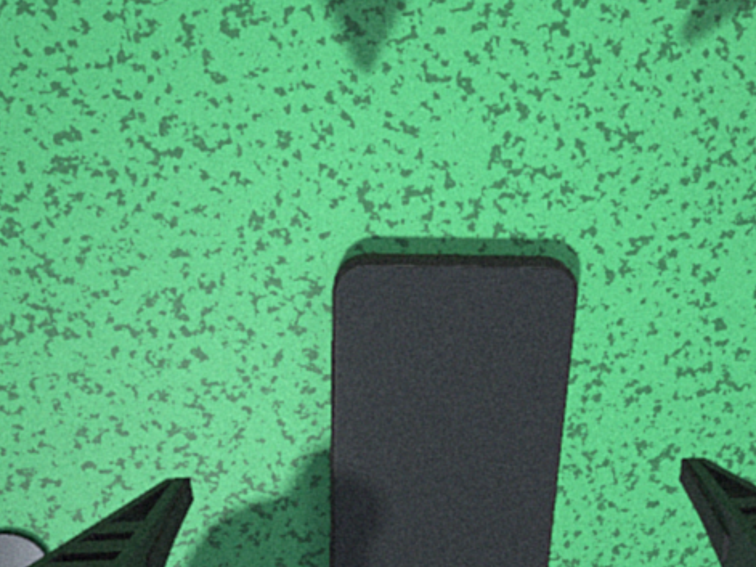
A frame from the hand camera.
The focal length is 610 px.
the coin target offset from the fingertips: 13.6 cm left, then 9.2 cm down, then 7.3 cm forward
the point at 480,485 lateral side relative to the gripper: right
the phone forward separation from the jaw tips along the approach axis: 7.9 cm
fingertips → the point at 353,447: 9.8 cm
